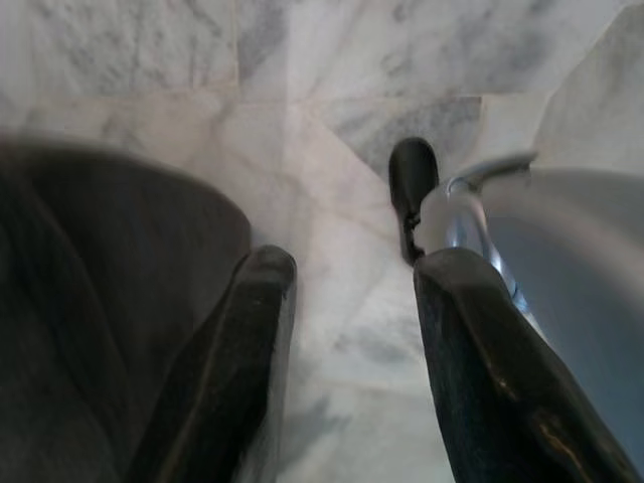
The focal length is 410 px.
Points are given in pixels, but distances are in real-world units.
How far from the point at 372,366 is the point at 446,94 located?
1.494 feet

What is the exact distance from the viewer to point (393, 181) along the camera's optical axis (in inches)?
23.82

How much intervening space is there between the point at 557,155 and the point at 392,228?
0.269m

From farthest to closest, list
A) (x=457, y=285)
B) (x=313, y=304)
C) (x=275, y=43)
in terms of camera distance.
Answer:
(x=313, y=304), (x=275, y=43), (x=457, y=285)

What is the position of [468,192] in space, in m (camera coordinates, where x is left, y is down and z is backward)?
(-0.100, -0.034, -0.287)

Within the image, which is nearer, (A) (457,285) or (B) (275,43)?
(A) (457,285)

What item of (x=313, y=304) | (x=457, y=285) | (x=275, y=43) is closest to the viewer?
(x=457, y=285)

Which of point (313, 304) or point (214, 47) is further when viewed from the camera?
point (313, 304)

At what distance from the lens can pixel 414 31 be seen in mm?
574

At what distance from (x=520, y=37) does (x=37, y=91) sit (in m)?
0.709

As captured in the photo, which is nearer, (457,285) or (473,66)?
(457,285)

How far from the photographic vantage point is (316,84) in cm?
59.5

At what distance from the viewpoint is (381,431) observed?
2.389ft

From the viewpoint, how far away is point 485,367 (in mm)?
61

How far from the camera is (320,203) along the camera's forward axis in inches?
25.20

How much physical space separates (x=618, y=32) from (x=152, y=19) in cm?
65.7

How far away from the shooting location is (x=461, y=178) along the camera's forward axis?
31.0 centimetres

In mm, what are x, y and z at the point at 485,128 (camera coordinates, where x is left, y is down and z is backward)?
(-238, -168, -607)

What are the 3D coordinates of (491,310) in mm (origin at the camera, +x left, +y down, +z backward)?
(-28, 12, -68)

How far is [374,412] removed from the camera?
0.720 metres

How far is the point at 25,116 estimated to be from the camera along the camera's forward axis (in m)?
0.611

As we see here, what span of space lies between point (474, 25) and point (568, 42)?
0.136 meters
